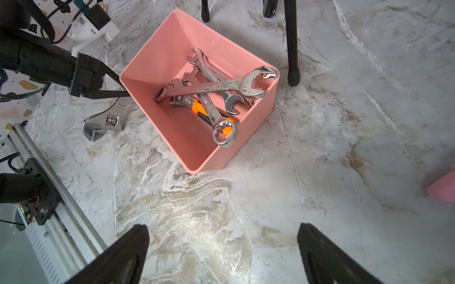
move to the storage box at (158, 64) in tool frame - left by 12.8 centimetres, up by 7.4 centimetres, forward by 26.9 centimetres
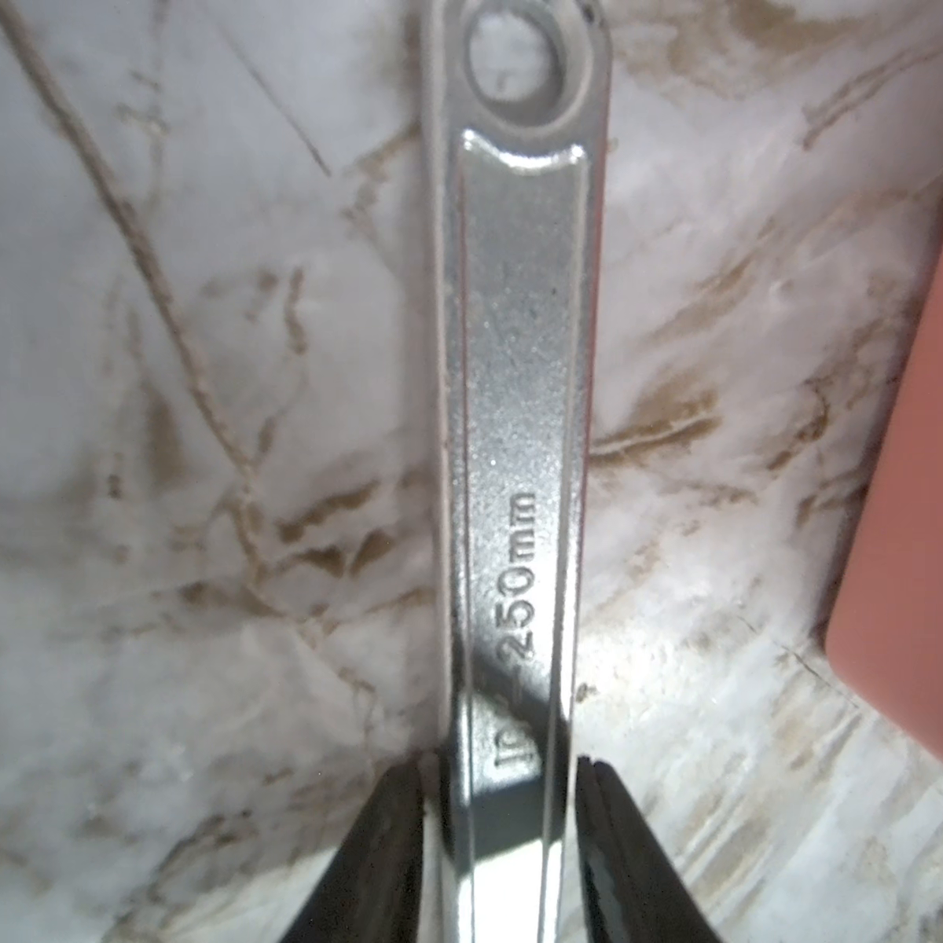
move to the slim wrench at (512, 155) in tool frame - right by 0.1 centimetres, up by 9.3 centimetres, forward by 1.6 centimetres
